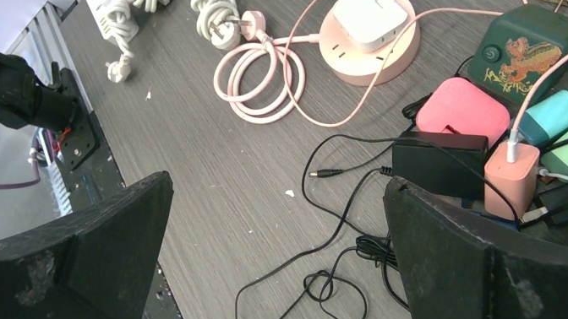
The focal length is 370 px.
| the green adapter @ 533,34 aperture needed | 5.2 centimetres. |
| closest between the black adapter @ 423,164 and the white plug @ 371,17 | The black adapter. |
